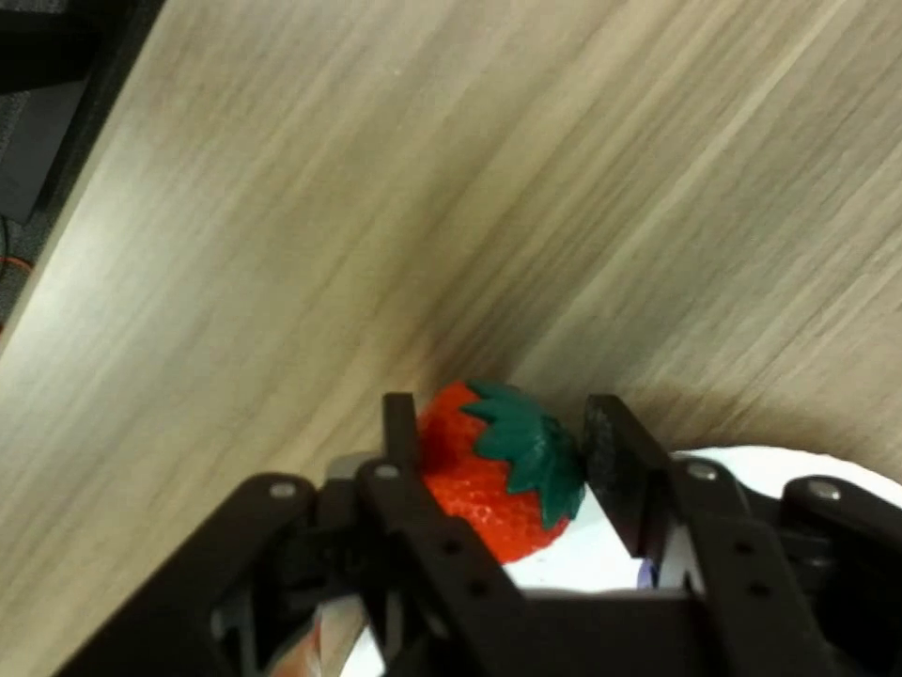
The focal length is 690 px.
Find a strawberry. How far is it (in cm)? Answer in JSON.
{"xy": [502, 476], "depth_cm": 15.7}
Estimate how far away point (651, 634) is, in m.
0.089
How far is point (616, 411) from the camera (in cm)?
15.2
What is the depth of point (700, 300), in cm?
19.2
